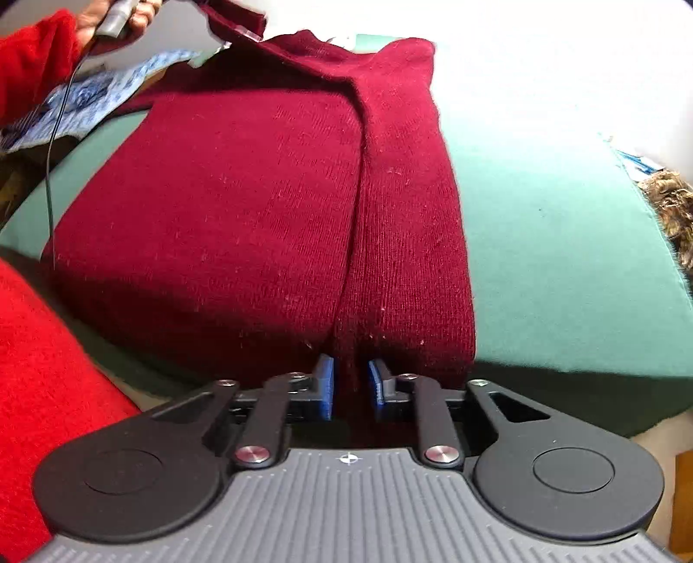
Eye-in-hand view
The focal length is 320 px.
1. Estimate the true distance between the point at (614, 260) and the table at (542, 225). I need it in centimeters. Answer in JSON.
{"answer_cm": 7.4}
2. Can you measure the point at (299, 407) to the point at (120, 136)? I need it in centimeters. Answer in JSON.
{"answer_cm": 43.1}
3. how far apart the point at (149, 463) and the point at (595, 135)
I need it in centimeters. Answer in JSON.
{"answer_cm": 56.4}
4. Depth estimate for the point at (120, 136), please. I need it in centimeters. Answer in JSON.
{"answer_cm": 31.5}
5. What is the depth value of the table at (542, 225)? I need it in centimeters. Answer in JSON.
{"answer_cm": 21.6}
